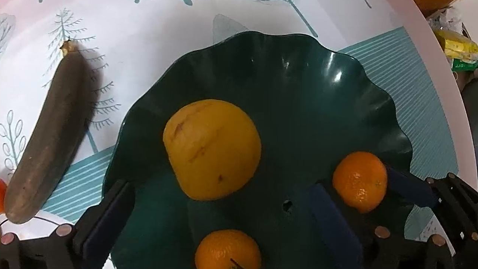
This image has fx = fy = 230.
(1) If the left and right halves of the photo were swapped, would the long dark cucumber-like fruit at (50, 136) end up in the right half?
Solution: yes
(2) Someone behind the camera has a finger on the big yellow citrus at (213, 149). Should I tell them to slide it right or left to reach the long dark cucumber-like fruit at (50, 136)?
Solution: left
